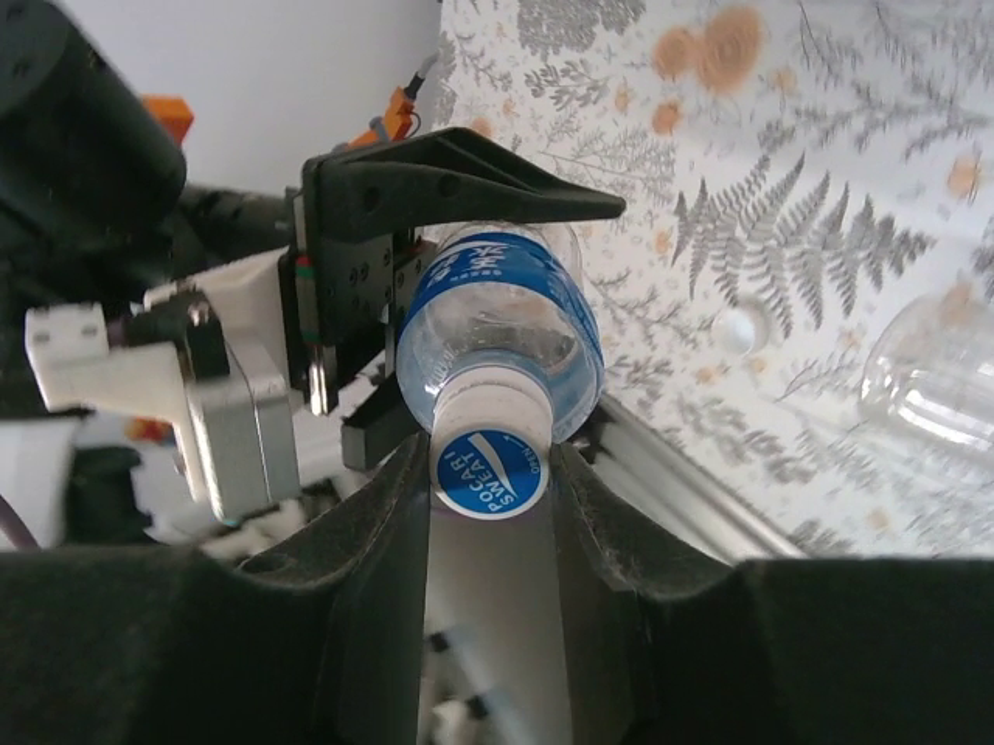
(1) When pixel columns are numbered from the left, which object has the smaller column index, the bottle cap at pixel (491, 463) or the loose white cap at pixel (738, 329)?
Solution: The bottle cap
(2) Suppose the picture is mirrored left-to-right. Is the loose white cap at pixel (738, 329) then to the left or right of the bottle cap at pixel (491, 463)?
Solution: Left
